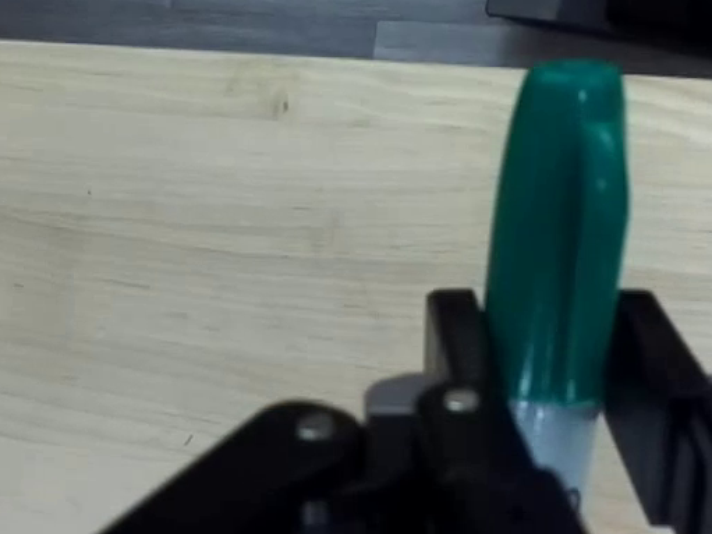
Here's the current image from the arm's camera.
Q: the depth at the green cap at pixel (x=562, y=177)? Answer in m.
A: Approx. 0.150 metres.
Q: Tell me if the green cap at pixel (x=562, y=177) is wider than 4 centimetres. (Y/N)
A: N.
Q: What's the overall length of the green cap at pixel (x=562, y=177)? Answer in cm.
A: Approx. 5.2 centimetres.
